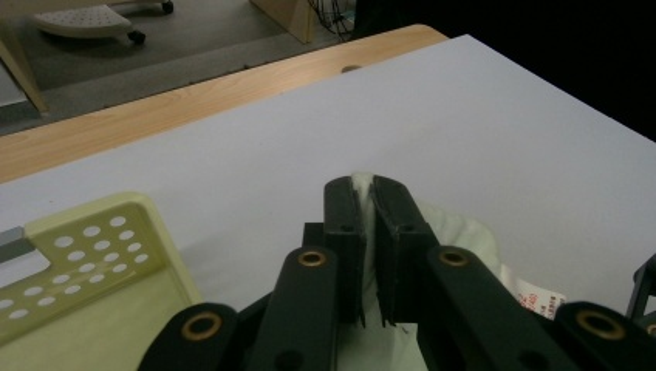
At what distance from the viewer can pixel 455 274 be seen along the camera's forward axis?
2.63 inches

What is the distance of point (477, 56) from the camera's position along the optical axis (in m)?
0.562

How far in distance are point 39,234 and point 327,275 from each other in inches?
8.22

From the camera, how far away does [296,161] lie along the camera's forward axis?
1.186ft

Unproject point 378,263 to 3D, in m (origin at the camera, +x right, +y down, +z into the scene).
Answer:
(0.013, 0.021, 0.090)

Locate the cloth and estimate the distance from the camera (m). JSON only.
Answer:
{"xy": [364, 203], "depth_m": 0.097}

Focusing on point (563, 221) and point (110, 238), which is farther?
point (563, 221)

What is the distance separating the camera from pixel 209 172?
1.110 ft

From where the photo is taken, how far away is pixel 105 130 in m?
0.383

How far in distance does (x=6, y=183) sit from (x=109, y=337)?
18.9 cm

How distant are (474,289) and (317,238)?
40 millimetres

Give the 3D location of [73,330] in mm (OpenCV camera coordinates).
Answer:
(-178, 101, 232)

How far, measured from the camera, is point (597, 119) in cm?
48.2

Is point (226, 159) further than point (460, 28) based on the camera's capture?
No

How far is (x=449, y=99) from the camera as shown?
0.471m

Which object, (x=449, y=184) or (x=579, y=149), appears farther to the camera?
(x=579, y=149)

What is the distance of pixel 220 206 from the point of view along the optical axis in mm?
314

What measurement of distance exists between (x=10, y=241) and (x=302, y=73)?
400mm
